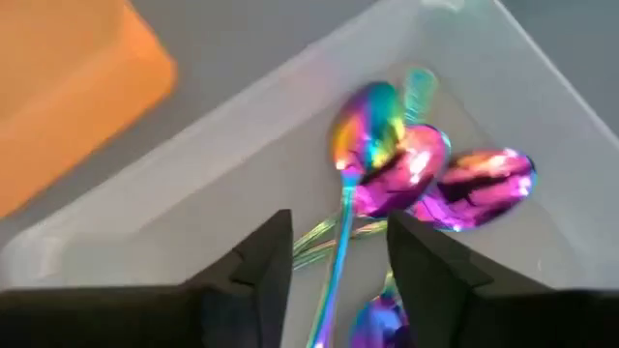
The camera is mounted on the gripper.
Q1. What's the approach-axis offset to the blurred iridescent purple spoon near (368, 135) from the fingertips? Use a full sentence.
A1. The approach depth from the fingertips to the blurred iridescent purple spoon near (368, 135) is about 85 mm.

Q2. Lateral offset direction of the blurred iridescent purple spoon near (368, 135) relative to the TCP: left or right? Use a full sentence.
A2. To line up with the blurred iridescent purple spoon near (368, 135), the gripper must shift right.

